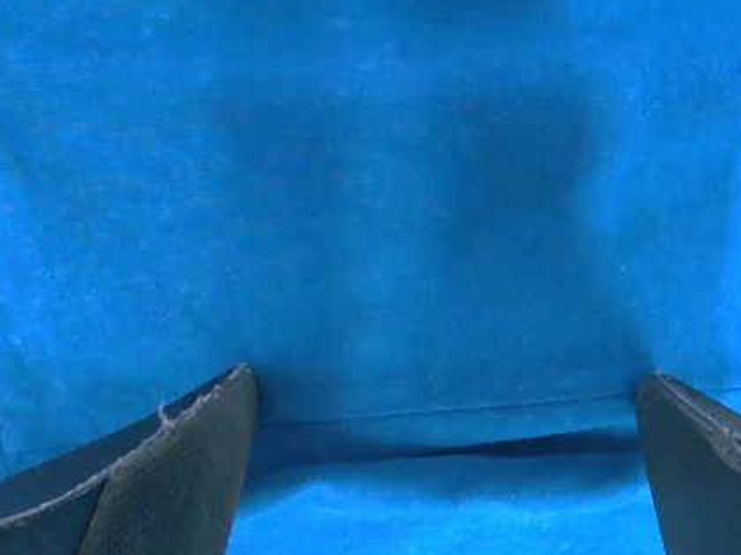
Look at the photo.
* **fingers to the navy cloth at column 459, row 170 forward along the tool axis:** 0.023 metres
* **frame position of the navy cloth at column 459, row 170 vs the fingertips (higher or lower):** higher
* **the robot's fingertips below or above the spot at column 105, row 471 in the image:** above
